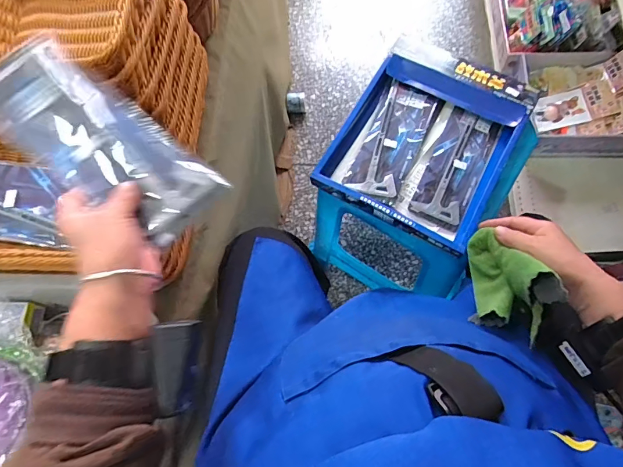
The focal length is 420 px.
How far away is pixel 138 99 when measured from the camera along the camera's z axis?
55.8cm

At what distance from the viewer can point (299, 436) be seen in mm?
302

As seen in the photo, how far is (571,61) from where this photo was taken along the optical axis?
3.578 ft

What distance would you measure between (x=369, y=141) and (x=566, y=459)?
22.10 inches

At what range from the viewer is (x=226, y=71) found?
85.0 centimetres

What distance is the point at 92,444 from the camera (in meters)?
0.288

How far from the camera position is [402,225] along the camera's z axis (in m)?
0.625

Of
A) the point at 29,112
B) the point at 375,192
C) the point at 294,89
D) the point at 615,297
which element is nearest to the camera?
the point at 615,297

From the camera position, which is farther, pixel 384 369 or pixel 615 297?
pixel 615 297

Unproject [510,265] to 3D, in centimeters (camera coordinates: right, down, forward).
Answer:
(22.8, 3.7, 45.4)

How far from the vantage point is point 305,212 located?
118.3 centimetres

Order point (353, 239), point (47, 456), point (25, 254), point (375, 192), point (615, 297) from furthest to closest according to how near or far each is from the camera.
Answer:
point (353, 239) > point (375, 192) > point (25, 254) > point (615, 297) > point (47, 456)

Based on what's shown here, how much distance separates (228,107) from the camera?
830 mm

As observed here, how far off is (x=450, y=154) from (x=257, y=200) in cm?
44.8

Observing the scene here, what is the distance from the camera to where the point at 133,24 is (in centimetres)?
54.8

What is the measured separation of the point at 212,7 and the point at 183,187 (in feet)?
1.980

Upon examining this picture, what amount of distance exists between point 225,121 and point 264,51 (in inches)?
11.93

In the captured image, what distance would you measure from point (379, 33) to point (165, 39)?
3.310 feet

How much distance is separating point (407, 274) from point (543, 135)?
513mm

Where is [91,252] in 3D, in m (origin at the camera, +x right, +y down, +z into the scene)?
(-0.171, 0.015, 0.346)

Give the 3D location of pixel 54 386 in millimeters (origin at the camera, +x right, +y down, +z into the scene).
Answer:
(-177, 106, 308)

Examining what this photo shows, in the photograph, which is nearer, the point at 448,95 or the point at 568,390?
the point at 568,390
